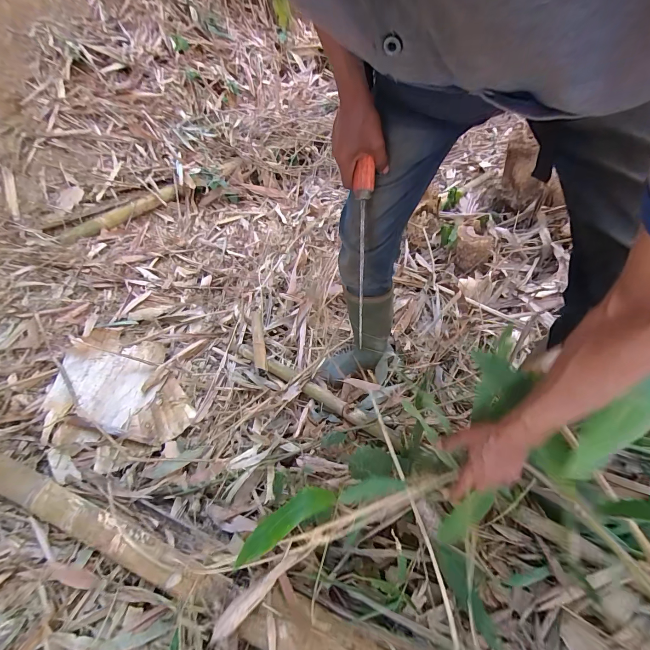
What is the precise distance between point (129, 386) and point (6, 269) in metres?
0.755

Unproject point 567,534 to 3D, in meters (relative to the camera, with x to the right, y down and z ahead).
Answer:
(0.418, 0.361, 0.557)

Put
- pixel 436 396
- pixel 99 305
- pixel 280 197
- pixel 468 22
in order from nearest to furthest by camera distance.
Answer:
pixel 468 22, pixel 436 396, pixel 99 305, pixel 280 197

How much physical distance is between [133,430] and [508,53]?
40.01 inches

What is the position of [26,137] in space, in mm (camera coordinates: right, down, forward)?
(-1257, -791, 1365)

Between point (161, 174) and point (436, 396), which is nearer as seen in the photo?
point (436, 396)

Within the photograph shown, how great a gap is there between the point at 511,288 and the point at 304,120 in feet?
5.157

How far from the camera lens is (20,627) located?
1.864 feet

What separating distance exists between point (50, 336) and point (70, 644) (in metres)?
0.847

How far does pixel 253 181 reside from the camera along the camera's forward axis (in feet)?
5.567

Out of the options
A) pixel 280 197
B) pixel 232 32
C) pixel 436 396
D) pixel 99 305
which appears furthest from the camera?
pixel 232 32

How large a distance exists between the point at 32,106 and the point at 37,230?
64.5cm

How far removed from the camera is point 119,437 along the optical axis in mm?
829

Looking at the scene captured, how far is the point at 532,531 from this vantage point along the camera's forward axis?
0.591 metres

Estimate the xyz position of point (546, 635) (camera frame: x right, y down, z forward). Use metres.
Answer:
(0.355, 0.498, 0.520)

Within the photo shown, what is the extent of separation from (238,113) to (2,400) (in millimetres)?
1723

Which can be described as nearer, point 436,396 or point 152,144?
point 436,396

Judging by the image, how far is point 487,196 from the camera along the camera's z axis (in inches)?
48.99

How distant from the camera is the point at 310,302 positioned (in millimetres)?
1037

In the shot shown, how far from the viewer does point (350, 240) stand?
1.900ft

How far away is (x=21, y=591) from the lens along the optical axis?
59.7 cm

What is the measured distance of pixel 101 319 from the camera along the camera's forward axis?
1110 mm

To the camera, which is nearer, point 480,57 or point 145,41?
point 480,57
